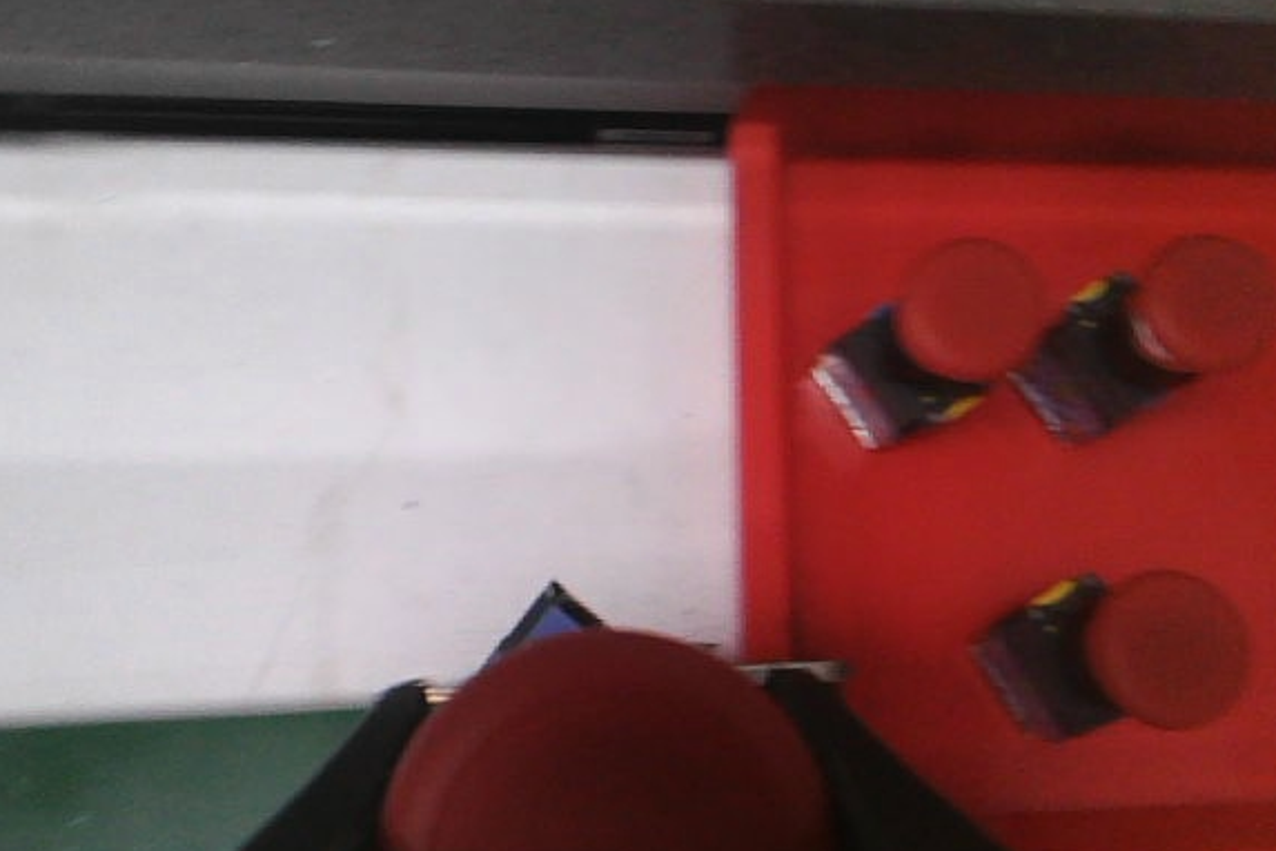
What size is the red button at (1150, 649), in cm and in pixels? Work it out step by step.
Physical span ≈ 3.7 cm
Edge pixels: (1085, 649), (1248, 649)
Apparent span = 1248 - 1085 = 163 px
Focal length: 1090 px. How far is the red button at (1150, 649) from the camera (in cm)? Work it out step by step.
Distance = focal length · physical span / apparent span = 1090 · 3.7 / 163 = 24.7 cm
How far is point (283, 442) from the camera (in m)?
0.332
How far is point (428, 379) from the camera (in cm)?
34.1
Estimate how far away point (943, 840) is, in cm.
8.1
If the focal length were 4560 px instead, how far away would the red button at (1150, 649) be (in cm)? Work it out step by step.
Distance = focal length · physical span / apparent span = 4560 · 3.7 / 163 = 103.5 cm
